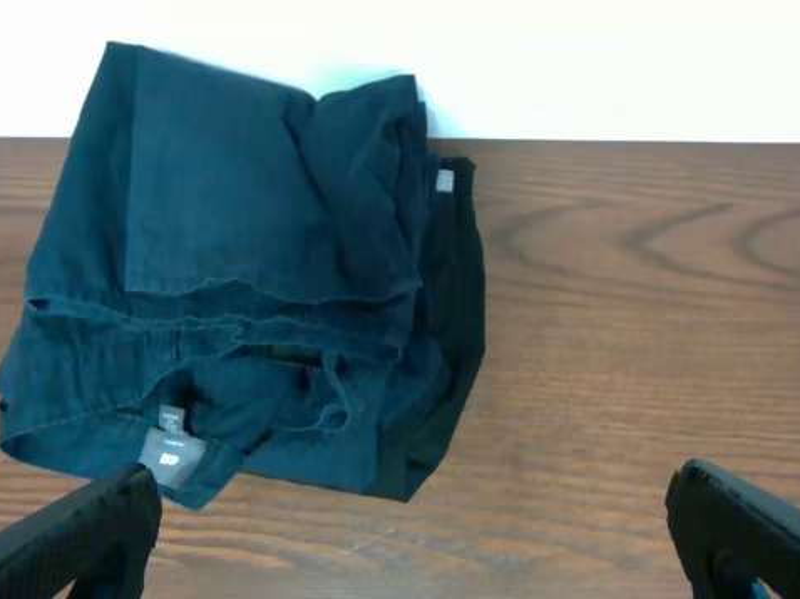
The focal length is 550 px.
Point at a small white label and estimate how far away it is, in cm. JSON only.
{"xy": [447, 178], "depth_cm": 41.5}
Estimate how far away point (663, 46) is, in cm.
39.2
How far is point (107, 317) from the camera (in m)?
0.305
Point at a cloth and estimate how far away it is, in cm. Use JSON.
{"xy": [256, 280], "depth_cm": 31.8}
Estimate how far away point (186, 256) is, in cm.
31.6
